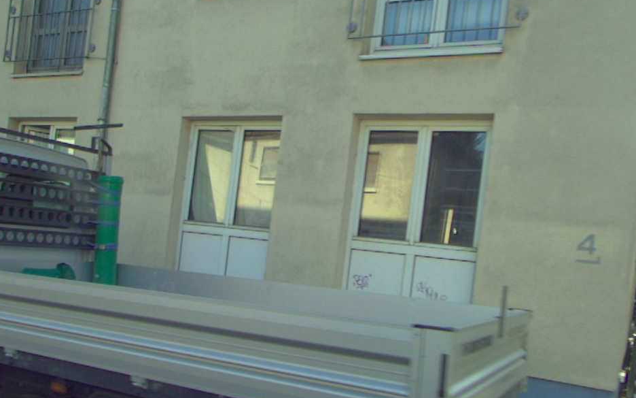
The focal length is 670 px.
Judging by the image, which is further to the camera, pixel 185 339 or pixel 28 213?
pixel 28 213

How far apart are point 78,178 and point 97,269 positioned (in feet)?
2.56

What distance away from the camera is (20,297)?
337 cm

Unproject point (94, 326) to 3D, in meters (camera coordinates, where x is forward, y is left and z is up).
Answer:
(3.11, 1.09, -0.60)

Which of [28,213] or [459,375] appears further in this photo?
[28,213]

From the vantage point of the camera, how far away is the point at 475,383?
283 centimetres

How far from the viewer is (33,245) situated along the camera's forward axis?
503cm

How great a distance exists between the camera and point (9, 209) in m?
4.88

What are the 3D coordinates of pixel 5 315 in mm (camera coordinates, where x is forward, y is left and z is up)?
(3424, 1708, -607)

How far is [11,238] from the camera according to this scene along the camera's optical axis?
4.92 metres

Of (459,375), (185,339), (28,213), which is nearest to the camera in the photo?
(459,375)

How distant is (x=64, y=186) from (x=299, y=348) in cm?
348

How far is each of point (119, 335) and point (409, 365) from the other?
138cm

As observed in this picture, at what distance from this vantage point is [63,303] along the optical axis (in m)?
3.22

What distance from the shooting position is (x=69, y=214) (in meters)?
5.40

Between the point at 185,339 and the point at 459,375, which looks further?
the point at 185,339

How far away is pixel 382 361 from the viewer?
2551mm

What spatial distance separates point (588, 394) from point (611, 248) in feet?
3.82

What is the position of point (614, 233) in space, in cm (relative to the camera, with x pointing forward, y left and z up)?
(587, -238, -30)

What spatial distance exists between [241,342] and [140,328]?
553mm

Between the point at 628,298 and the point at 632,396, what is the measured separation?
19.4ft

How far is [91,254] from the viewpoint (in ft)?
18.7

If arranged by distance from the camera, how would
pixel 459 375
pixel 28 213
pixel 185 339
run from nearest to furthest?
1. pixel 459 375
2. pixel 185 339
3. pixel 28 213
